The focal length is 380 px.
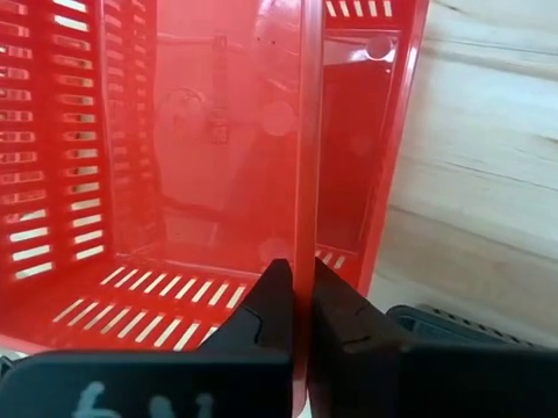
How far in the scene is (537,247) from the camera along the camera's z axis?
0.197m

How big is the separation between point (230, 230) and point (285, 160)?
0.041 metres

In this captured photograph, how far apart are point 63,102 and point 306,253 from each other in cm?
13.7

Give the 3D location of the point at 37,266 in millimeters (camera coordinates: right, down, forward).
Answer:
(-102, 24, 149)

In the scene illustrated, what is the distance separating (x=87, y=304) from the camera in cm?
14.7

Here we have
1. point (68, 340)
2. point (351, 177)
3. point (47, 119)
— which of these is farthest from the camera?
point (351, 177)

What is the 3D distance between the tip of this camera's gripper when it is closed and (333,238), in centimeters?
10.4

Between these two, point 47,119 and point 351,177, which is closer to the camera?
point 47,119

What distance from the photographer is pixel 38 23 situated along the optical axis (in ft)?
0.479

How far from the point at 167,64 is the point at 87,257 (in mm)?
98

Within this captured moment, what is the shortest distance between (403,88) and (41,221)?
180 mm

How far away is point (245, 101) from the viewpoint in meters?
0.169

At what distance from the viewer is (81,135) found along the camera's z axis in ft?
0.540

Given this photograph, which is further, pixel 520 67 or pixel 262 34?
pixel 520 67

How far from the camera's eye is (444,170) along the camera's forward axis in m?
0.210

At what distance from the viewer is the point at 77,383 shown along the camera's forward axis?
0.032 meters

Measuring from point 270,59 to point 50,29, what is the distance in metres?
0.095

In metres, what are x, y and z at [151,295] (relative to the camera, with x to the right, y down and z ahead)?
(-0.055, 0.038, 0.158)

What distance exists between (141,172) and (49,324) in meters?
0.079

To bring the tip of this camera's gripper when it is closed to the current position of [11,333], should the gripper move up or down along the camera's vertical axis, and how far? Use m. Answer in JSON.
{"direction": "down", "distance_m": 0.027}

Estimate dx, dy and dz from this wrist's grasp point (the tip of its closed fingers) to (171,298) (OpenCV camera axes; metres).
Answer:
(-0.047, 0.020, 0.047)

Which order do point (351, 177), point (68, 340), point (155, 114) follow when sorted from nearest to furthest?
point (68, 340) < point (155, 114) < point (351, 177)

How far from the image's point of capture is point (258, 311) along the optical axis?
71 millimetres

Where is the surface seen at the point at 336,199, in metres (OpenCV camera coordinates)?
(0.030, -0.005, 0.206)

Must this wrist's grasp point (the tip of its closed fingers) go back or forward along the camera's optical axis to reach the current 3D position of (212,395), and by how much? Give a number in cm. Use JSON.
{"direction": "back", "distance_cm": 7.6}

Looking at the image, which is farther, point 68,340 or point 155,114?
point 155,114

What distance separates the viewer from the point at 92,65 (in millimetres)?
167
